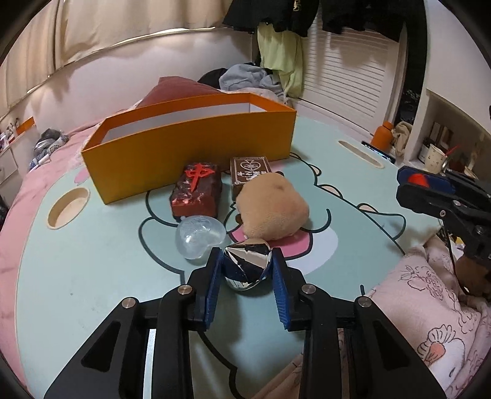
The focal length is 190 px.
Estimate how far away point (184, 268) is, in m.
0.125
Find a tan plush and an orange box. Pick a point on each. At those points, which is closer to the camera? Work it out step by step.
Tan plush: pixel (273, 211), depth ≈ 12.8 cm
Orange box: pixel (140, 150), depth ≈ 15.1 cm
Compare the depths: 12.8 < 15.1
Closer: tan plush
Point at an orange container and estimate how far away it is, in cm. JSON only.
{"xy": [382, 137], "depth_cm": 53.8}
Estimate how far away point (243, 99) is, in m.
0.281
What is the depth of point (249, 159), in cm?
19.9
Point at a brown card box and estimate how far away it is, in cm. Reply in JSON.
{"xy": [246, 168], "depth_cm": 18.4}
